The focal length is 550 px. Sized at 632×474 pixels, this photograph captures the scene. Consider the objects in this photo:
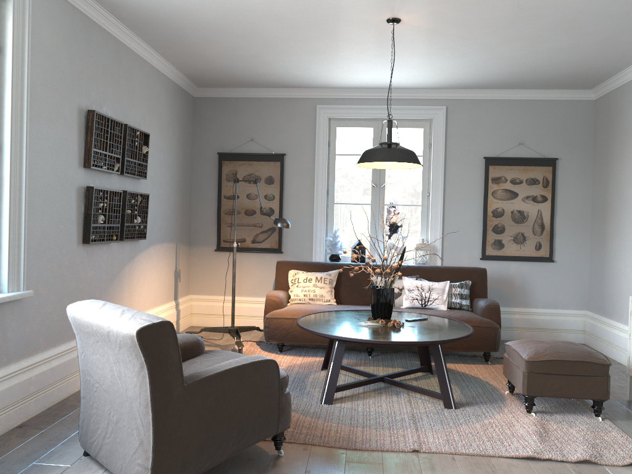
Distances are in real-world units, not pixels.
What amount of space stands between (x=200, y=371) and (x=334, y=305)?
2828 mm

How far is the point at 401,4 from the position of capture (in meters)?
3.75

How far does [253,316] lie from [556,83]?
4.11 meters

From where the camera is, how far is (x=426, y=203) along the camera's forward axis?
20.2 ft

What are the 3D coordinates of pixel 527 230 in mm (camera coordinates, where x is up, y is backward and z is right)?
(32, -5987, 2312)

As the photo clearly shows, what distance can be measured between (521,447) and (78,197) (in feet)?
10.7

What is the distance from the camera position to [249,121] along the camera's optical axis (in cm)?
628

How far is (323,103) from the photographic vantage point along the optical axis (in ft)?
20.4

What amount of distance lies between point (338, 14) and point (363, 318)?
2.29 metres

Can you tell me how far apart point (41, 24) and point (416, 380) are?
359 cm

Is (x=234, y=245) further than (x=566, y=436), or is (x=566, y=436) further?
(x=234, y=245)

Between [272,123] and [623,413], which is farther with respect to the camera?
[272,123]

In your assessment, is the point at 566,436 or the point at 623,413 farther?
the point at 623,413

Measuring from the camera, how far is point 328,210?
6274mm

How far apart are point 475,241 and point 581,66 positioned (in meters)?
2.04

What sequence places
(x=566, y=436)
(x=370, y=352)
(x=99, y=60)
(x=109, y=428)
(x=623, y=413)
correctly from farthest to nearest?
(x=370, y=352) > (x=99, y=60) > (x=623, y=413) > (x=566, y=436) > (x=109, y=428)

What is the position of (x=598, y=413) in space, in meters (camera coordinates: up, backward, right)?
(-1.15, -3.49, 1.81)

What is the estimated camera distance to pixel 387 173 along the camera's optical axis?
6.19 m

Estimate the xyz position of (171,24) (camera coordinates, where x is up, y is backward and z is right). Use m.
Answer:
(1.63, -4.26, -1.12)

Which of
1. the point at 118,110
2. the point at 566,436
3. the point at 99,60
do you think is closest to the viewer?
the point at 566,436

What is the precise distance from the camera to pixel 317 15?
3.99 metres

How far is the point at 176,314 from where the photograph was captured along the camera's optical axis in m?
5.84

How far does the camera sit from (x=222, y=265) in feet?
20.8
